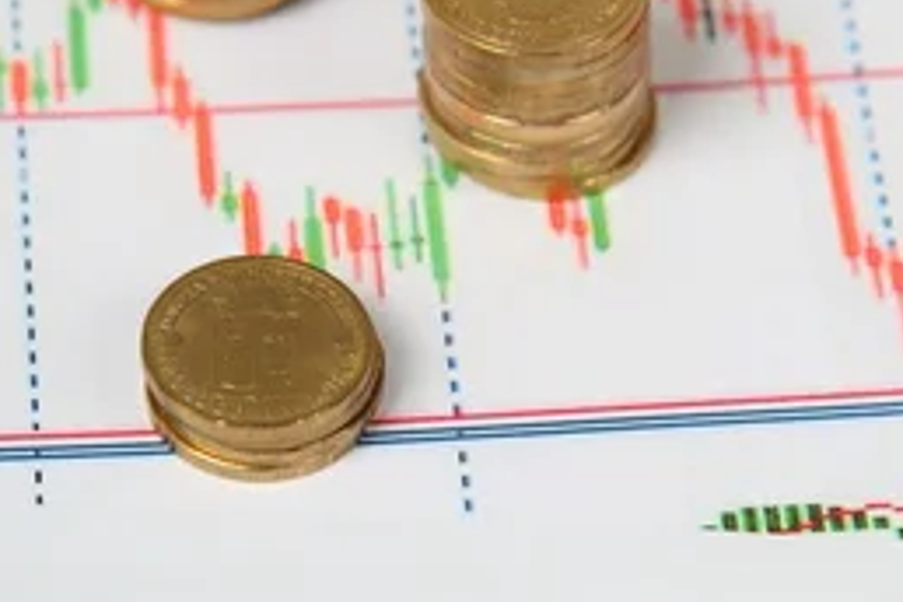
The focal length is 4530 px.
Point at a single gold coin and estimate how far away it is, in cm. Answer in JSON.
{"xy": [260, 355], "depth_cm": 42.4}
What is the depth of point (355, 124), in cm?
45.1
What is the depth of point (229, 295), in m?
0.428
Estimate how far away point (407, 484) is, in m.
0.423
